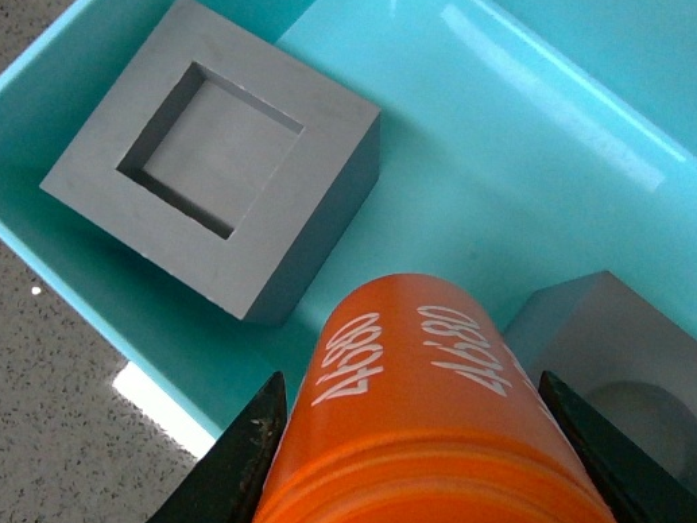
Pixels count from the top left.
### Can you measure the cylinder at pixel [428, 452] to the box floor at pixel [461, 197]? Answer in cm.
22cm

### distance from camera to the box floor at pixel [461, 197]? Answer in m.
0.27m

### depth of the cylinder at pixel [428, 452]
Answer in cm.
6cm

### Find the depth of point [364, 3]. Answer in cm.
29cm

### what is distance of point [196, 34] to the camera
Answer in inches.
8in

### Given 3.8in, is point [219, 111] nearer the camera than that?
Nope

